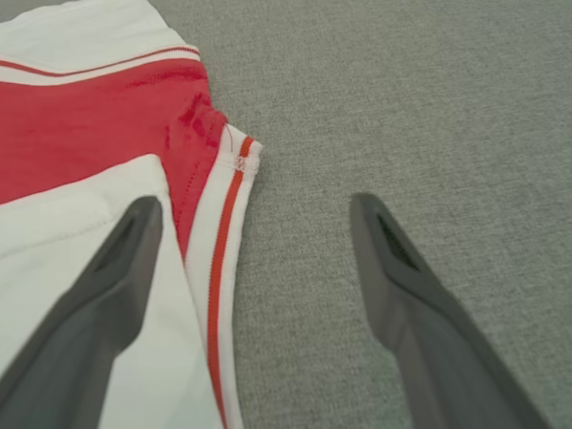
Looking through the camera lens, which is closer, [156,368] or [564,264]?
[156,368]

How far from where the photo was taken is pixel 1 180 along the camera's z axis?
172mm

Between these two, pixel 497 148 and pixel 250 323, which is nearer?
pixel 250 323

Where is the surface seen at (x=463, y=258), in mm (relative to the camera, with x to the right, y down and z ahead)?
(57, 14, 161)

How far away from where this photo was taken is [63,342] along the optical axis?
70 millimetres

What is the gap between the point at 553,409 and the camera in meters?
0.135

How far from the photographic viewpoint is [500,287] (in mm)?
155

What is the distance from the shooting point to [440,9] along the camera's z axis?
0.856ft

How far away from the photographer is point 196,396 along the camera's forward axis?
0.128 meters

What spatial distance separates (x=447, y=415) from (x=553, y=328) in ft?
0.317

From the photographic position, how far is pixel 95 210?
0.160 meters

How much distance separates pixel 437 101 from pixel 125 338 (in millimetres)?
171

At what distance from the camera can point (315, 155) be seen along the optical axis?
190 mm

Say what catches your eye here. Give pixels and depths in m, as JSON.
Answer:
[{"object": "white sleeve", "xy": [9, 307], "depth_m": 0.141}]

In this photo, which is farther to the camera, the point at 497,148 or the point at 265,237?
the point at 497,148

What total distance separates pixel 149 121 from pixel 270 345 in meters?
0.102

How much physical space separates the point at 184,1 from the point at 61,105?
0.123 m

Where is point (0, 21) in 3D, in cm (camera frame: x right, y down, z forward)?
(-18.6, -12.6, 28.0)
